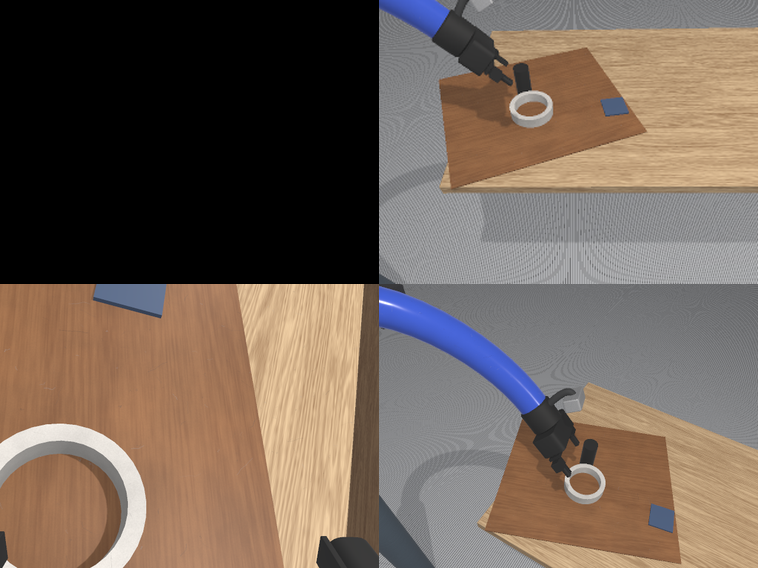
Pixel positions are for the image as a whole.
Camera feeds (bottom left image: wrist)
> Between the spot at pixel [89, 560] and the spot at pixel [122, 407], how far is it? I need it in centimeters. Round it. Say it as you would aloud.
Ten centimetres.
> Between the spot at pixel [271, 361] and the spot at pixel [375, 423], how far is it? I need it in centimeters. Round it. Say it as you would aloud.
Sixty centimetres.
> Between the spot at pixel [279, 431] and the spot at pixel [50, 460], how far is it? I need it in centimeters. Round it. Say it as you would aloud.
Seventeen centimetres.
